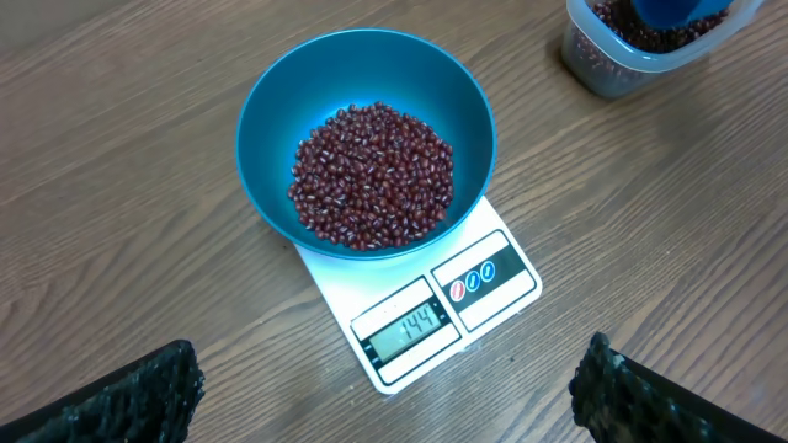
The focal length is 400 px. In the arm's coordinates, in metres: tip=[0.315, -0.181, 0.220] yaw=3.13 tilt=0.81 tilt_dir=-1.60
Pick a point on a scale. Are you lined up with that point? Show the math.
Scale: pixel (416, 303)
Spot straight below the gripper: (389, 368)
Gap right in the picture ≈ 0.021 m
Gap up in the picture ≈ 0.047 m
Picture right, in the arm's axes = (cos(yaw), sin(yaw)) = (cos(3.13), sin(3.13)) = (-1.000, 0.012)
Picture up, in the arm's axes = (-sin(yaw), cos(yaw)) = (-0.012, -1.000)
Move = gap right * picture right + gap up * picture up = 0.021 * (-1.000, 0.012) + 0.047 * (-0.012, -1.000) = (-0.022, -0.047) m
Goal = tip + move = (0.315, -0.181) + (-0.022, -0.047) = (0.293, -0.228) m
Length of the move = sqrt((-0.022)^2 + (-0.047)^2) = 0.052 m
Lined up (within 0.02 m)? 0.052 >= 0.02, so no
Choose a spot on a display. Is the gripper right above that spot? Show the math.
Display: pixel (406, 331)
Spot straight below the gripper: (389, 368)
Gap right in the picture ≈ 0.014 m
Gap up in the picture ≈ 0.026 m
Picture right, in the arm's axes = (cos(yaw), sin(yaw)) = (cos(3.13), sin(3.13)) = (-1.000, 0.012)
Picture up, in the arm's axes = (-sin(yaw), cos(yaw)) = (-0.012, -1.000)
Move = gap right * picture right + gap up * picture up = 0.014 * (-1.000, 0.012) + 0.026 * (-0.012, -1.000) = (-0.014, -0.026) m
Goal = tip + move = (0.315, -0.181) + (-0.014, -0.026) = (0.301, -0.207) m
Length of the move = sqrt((-0.014)^2 + (-0.026)^2) = 0.030 m
Lined up (within 0.02 m)? 0.030 >= 0.02, so no
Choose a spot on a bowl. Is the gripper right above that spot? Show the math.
Bowl: pixel (360, 67)
Spot straight below the gripper: (389, 368)
Gap right in the picture ≈ -0.025 m
Gap up in the picture ≈ 0.218 m
Picture right, in the arm's axes = (cos(yaw), sin(yaw)) = (cos(3.13), sin(3.13)) = (-1.000, 0.012)
Picture up, in the arm's axes = (-sin(yaw), cos(yaw)) = (-0.012, -1.000)
Move = gap right * picture right + gap up * picture up = -0.025 * (-1.000, 0.012) + 0.218 * (-0.012, -1.000) = (0.022, -0.218) m
Goal = tip + move = (0.315, -0.181) + (0.022, -0.218) = (0.337, -0.399) m
Length of the move = sqrt(0.022^2 + (-0.218)^2) = 0.219 m
Lined up (within 0.02 m)? 0.219 >= 0.02, so no
